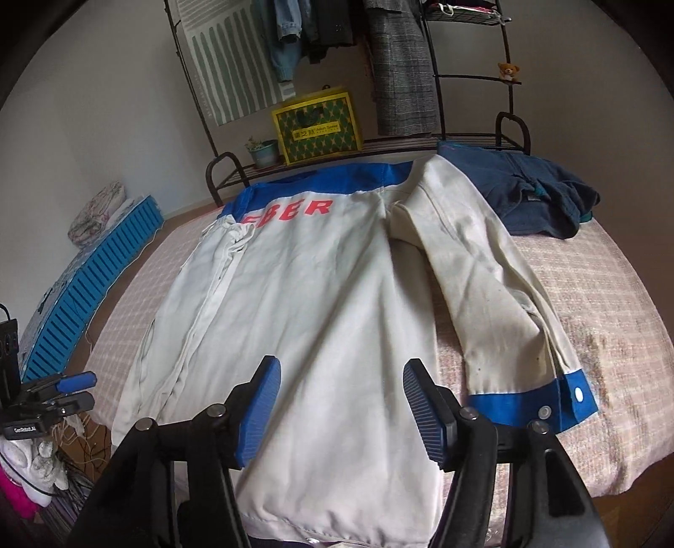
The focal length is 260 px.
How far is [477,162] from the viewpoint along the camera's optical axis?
1.299 ft

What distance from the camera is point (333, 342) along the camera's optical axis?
0.831 ft

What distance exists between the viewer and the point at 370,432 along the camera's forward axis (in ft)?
0.643

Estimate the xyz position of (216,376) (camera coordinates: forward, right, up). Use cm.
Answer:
(27.7, -14.5, -9.9)

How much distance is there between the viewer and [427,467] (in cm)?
17.0

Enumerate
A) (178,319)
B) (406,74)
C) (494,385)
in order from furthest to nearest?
(406,74), (178,319), (494,385)

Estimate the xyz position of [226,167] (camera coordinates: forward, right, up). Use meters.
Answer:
(1.504, -0.752, 0.851)

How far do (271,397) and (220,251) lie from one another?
37.0 cm

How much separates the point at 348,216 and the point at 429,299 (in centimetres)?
22.5

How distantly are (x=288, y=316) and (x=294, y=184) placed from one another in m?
0.390

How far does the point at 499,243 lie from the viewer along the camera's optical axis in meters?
0.303

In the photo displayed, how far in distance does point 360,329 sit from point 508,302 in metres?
0.150

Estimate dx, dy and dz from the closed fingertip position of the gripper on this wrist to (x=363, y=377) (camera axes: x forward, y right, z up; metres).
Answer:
(0.101, 0.023, -0.041)

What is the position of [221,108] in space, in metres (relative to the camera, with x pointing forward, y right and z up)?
(0.921, -0.553, 0.887)

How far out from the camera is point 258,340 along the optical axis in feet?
0.983

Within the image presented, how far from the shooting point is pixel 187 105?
1.167 m

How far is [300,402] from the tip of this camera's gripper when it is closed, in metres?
0.116

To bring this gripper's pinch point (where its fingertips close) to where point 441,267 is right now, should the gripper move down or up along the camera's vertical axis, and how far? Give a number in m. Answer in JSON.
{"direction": "up", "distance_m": 0.063}

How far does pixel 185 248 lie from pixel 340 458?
60.4 cm

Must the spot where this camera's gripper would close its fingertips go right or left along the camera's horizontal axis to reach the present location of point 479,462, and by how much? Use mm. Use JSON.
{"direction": "right", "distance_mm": 37}

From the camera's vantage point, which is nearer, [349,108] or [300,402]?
[300,402]

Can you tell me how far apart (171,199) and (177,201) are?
0.214ft

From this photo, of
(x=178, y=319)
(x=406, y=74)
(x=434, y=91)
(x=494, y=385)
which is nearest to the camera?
(x=494, y=385)

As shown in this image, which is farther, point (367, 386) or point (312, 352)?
point (312, 352)

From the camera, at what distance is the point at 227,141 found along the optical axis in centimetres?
136.5

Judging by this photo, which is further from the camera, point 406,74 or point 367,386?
point 406,74

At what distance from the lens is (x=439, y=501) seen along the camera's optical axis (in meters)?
0.147
